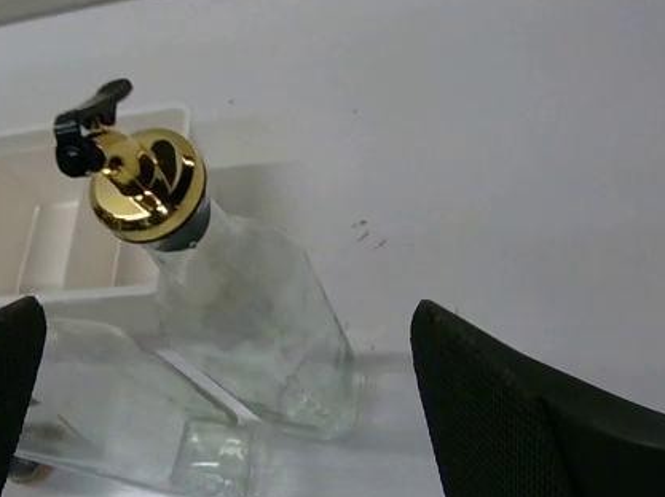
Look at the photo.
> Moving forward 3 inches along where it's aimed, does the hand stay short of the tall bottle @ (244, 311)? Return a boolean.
False
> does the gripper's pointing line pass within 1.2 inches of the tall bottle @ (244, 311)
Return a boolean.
False
